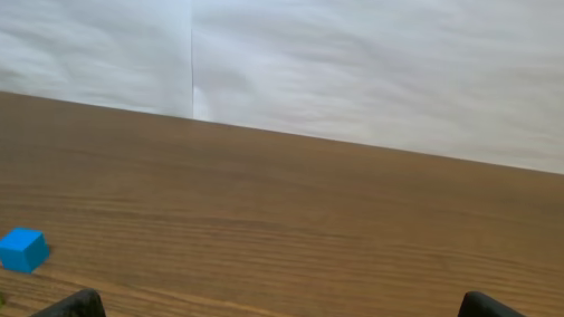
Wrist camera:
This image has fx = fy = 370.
### After mirroring the image top-to-bottom, is the matte blue cube near <21, 248> on the left or right side?
left

### After a vertical cut through the gripper's center, which piece, right or left, should I keep to get rid of the matte blue cube near <21, 248>?
right

